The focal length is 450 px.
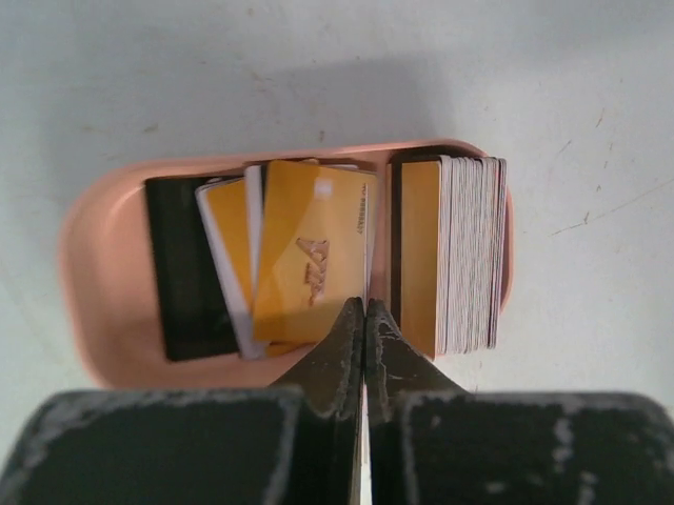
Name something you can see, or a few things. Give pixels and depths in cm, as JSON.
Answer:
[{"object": "salmon-pink tray", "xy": [80, 274], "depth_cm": 19.5}]

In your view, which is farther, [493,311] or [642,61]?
[642,61]

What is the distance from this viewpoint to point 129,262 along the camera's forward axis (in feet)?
0.672

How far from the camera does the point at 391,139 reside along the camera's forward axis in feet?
0.765

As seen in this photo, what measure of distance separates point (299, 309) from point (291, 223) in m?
0.042

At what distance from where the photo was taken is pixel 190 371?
0.705 feet

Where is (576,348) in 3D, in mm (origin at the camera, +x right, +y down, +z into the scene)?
(161, 65, 291)

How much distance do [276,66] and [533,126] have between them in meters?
0.147

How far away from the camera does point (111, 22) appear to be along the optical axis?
0.635 ft

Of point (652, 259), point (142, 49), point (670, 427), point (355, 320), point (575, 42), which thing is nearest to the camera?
point (670, 427)

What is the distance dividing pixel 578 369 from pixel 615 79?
18.9cm

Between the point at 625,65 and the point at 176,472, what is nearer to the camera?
the point at 176,472

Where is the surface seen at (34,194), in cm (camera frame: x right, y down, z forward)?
(-12.6, -2.4, 19.8)

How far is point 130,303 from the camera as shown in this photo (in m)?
0.208

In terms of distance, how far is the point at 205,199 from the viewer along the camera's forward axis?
20.2 centimetres

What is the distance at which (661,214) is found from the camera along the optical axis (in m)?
0.290

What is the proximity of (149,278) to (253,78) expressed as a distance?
10.2cm

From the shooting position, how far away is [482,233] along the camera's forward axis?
191 millimetres
